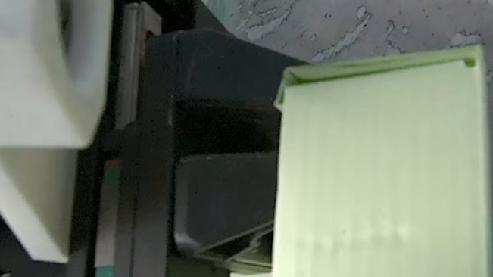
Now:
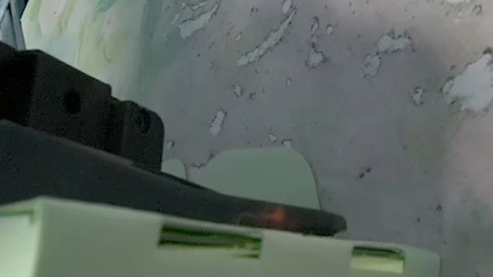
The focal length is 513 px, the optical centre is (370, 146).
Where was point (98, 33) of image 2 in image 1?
hidden
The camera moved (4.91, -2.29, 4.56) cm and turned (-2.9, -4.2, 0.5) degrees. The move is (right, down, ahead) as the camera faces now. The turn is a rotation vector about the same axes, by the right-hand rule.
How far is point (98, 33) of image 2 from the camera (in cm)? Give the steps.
Match in image 1: hidden, so can't triangulate
Depth ≈ 36.5 cm
